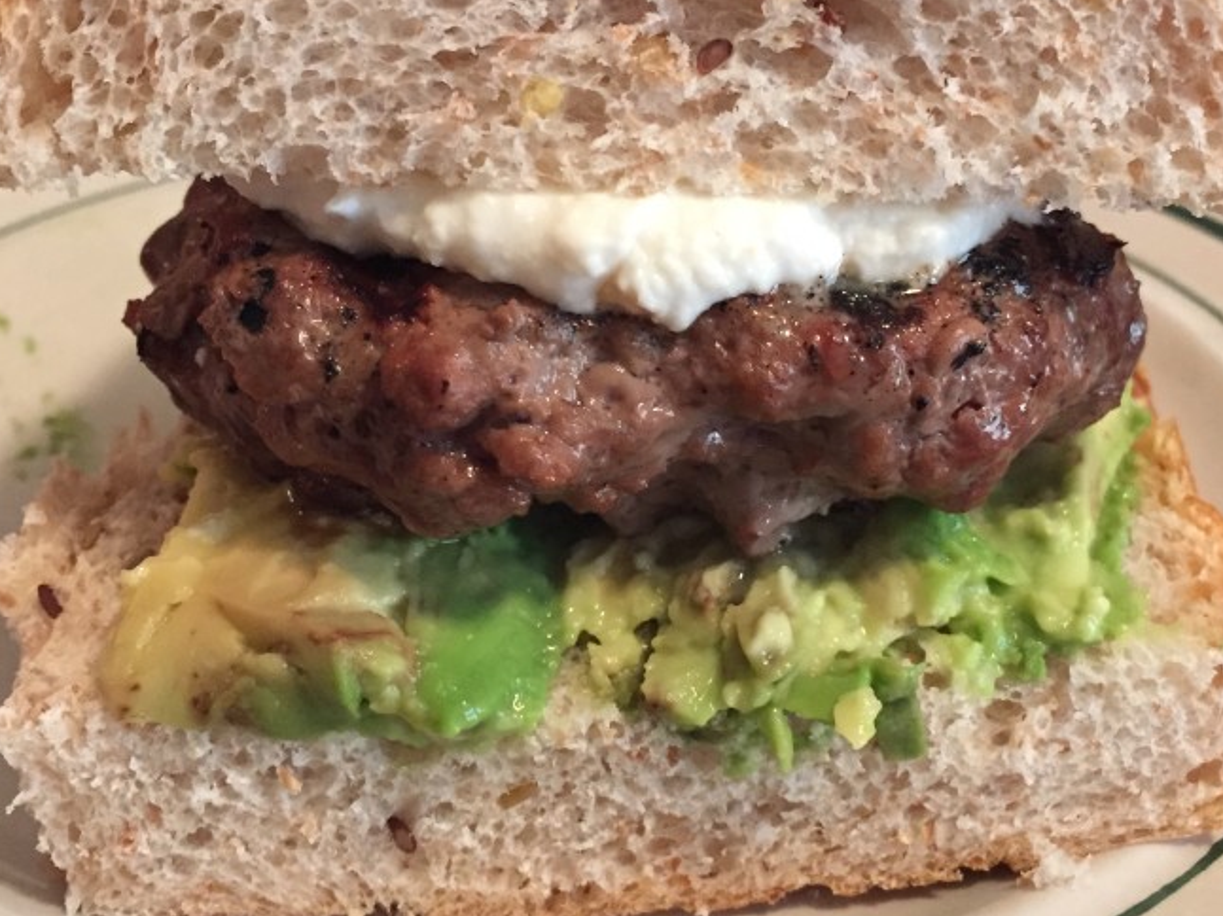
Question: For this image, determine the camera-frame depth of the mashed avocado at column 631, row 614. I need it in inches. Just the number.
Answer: 8.2

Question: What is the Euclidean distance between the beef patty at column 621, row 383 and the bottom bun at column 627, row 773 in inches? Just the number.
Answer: 1.5

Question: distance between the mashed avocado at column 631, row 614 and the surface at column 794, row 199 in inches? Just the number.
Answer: 1.6

